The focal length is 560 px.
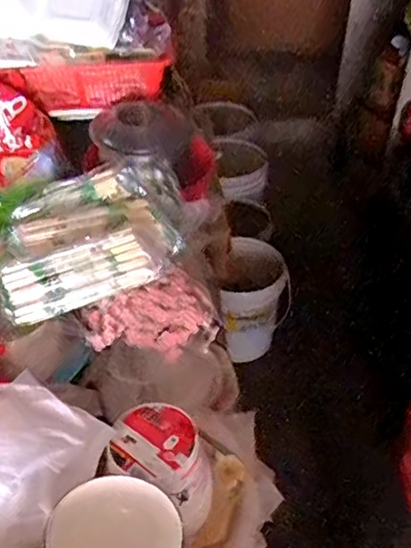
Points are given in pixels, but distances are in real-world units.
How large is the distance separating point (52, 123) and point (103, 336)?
525 millimetres

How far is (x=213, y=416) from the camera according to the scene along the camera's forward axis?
794 mm

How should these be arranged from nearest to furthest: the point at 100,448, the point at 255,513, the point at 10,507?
the point at 10,507, the point at 100,448, the point at 255,513

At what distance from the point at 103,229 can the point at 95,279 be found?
0.10m

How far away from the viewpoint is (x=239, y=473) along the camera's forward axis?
0.73m

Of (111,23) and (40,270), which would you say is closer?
(40,270)

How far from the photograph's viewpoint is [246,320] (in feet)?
6.42

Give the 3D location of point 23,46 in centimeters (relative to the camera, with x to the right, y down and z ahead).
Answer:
(-31.1, -38.3, 100.7)

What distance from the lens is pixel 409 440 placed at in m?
1.64

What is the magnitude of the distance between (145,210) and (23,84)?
0.36 meters

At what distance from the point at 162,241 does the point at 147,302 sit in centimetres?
9.7

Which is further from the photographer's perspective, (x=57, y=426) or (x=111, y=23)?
(x=111, y=23)

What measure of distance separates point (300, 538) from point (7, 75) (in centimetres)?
135.3

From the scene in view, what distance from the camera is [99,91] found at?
105.0 cm

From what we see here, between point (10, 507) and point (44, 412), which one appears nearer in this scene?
point (10, 507)

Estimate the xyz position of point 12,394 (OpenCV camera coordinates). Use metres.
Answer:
(-0.226, 0.142, 0.644)

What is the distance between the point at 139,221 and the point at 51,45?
394 mm

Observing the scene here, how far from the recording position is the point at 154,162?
945mm

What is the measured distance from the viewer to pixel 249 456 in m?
0.77

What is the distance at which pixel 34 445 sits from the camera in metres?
0.62

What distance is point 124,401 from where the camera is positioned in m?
0.82

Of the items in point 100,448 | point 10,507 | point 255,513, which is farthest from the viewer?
point 255,513

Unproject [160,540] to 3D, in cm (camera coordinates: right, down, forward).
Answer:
(-4.1, 24.0, 47.9)
